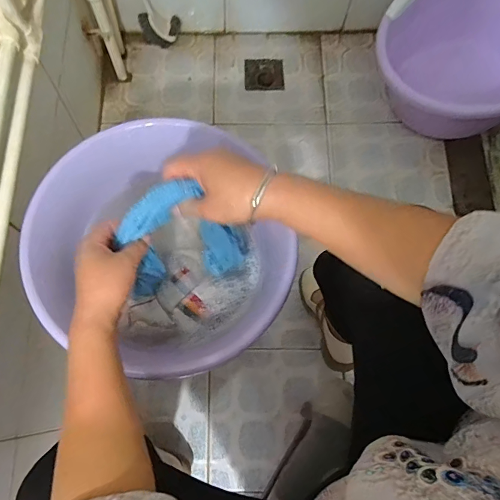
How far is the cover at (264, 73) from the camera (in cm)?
107.9
